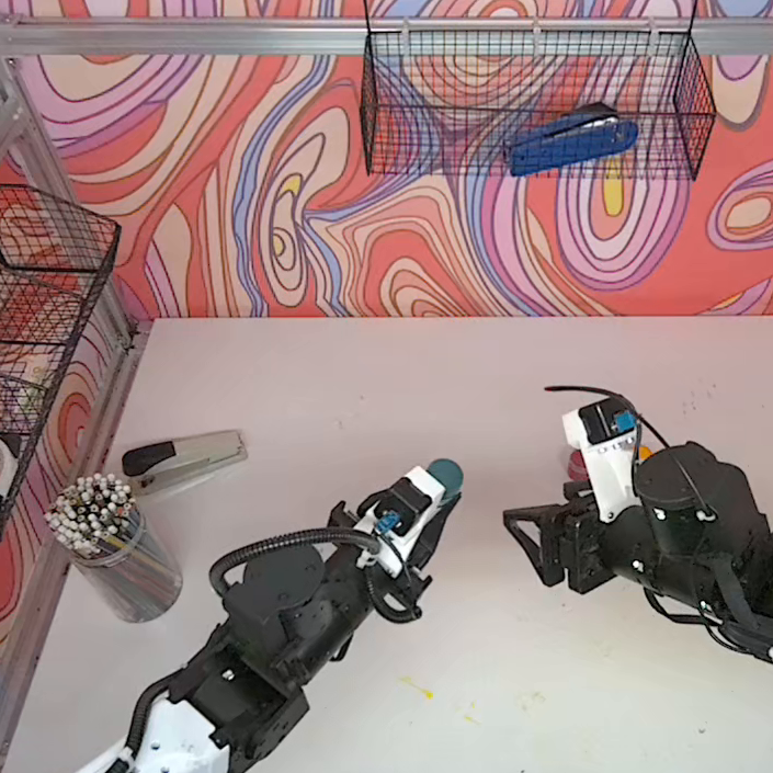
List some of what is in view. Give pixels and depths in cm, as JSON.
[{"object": "grey stapler", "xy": [201, 455], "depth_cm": 104.9}]
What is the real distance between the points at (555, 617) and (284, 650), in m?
0.431
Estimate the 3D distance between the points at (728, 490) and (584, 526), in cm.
13.3
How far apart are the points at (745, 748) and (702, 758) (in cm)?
4.5
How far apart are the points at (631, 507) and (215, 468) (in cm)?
68.7
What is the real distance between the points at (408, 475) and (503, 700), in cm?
37.9
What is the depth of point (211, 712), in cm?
56.3
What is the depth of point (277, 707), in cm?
58.0
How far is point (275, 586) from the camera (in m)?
0.558
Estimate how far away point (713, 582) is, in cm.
52.7
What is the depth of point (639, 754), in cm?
83.9
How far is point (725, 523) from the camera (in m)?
0.504
